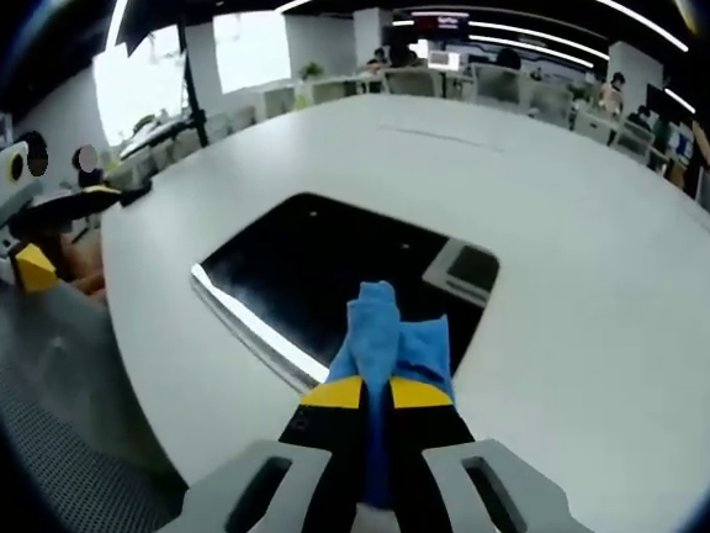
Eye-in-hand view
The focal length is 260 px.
[request] Check whether the distance from the camera to the spot at pixel (290, 93) exceeds 2.7 metres.
[reply] yes
[request] Say which is nearer to the lens: the spot at pixel (154, 189) or the spot at pixel (523, 422).
[reply] In the depth comparison of the spot at pixel (154, 189) and the spot at pixel (523, 422), the closer one is the spot at pixel (523, 422).
[request] From this vantage point, how far off is the spot at pixel (291, 164) in meters?
[reply] Relative to the camera, the spot at pixel (291, 164) sits at a depth of 0.388 metres.
[request] Is the spot at pixel (382, 468) located more distant from the camera compared to the spot at pixel (330, 369)?
[reply] no
[request] Not the pixel distance, the real one: how far is the spot at pixel (523, 422) from the spot at pixel (330, 369) in meters?
[reply] The spot at pixel (523, 422) and the spot at pixel (330, 369) are 0.113 metres apart.
